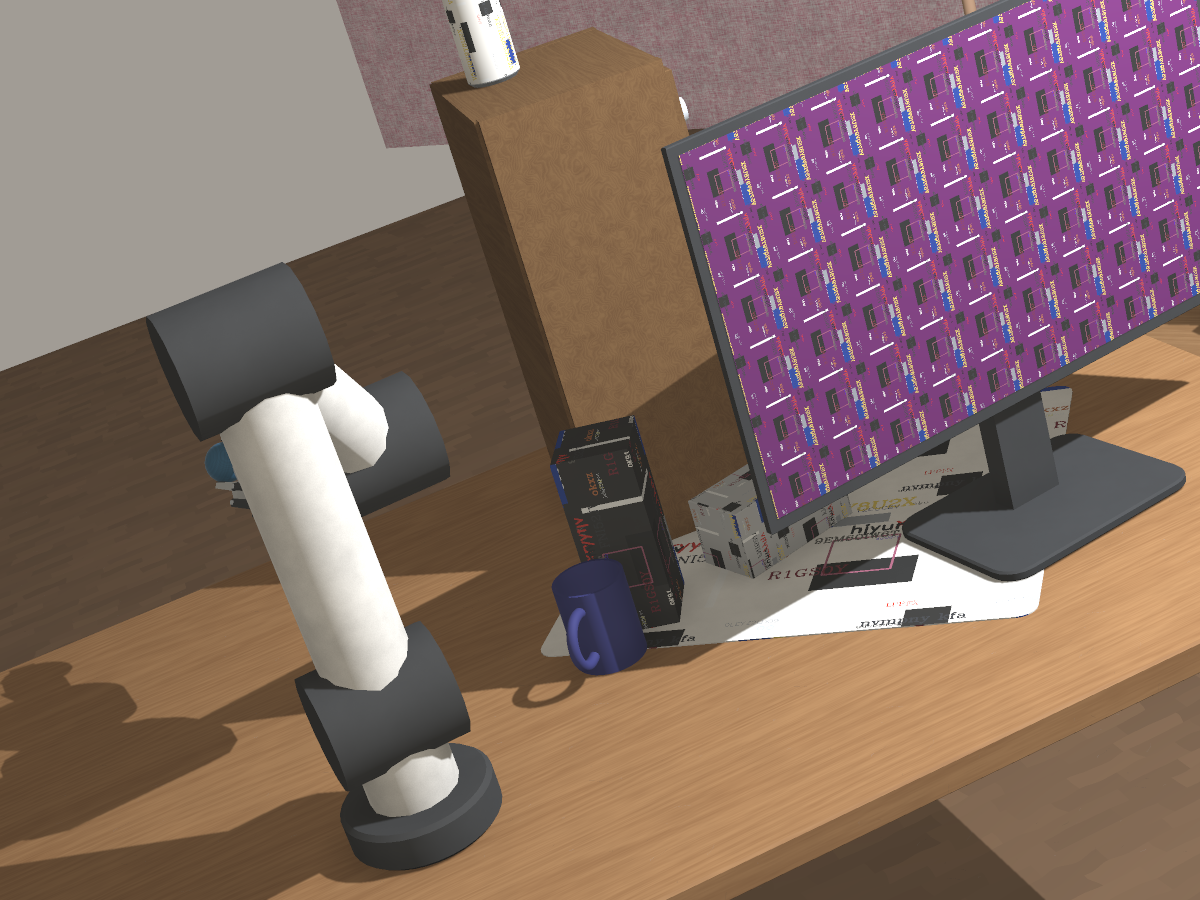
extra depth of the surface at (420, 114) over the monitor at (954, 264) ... 5.49 metres.
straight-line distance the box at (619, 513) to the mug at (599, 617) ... 0.10 metres.
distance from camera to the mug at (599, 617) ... 1.62 metres.
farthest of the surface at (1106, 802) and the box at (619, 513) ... The surface at (1106, 802).
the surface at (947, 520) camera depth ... 1.70 metres.
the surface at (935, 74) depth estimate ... 1.52 metres.
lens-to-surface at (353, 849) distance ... 1.49 metres.
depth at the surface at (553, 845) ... 1.44 metres.
